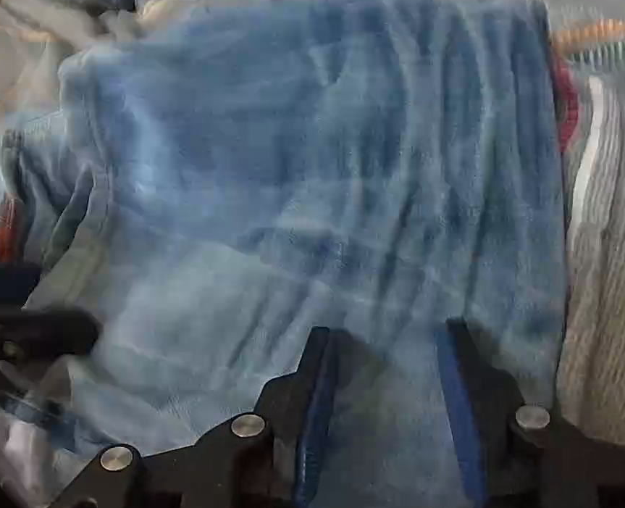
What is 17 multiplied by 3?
17 multiplied by 3 is 51.
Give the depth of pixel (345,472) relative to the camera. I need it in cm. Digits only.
11.0
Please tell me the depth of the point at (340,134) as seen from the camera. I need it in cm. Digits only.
15.0
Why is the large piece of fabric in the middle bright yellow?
The large piece of fabric in the middle is blue, not yellow.
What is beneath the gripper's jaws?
A pile of fabric or clothing
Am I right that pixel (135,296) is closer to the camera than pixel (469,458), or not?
No
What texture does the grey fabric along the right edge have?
Ribbed, with raised lines
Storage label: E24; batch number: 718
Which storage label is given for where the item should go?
The storage label given is E24.
